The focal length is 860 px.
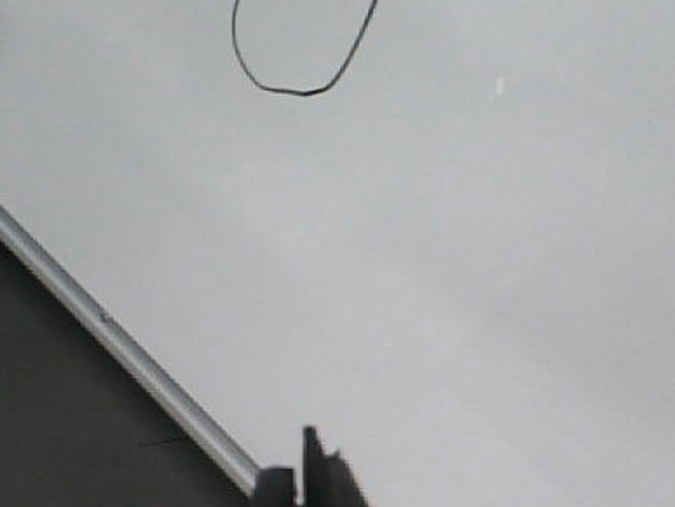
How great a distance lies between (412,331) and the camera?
0.379 metres

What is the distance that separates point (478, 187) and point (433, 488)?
0.444 ft

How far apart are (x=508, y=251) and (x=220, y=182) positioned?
15.4 cm

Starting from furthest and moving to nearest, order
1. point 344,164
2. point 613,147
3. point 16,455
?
1. point 16,455
2. point 344,164
3. point 613,147

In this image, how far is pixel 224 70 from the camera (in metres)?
0.419

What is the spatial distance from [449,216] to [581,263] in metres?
0.058

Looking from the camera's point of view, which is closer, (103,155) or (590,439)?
(590,439)

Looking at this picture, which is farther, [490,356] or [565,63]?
[490,356]

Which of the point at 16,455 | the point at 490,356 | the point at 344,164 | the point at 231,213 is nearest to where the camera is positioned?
the point at 490,356

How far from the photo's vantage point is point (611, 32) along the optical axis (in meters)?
0.318

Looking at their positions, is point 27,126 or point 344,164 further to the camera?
point 27,126

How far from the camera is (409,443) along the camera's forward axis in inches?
15.22

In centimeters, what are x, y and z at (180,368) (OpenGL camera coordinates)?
(-8.6, -6.3, -46.2)

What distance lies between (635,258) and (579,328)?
3.4cm

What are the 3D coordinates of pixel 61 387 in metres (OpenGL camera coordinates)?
(-0.397, -0.193, -1.212)

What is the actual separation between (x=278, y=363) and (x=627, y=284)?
0.570 ft

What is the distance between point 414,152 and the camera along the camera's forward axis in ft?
1.212

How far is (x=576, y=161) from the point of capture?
0.330m

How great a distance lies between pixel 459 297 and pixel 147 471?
899mm

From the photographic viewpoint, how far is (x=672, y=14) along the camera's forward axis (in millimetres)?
306

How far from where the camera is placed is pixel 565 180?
0.333 m

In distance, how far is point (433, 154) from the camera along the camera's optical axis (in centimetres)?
36.4

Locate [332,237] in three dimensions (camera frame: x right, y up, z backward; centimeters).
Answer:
(-0.2, 0.7, -39.8)
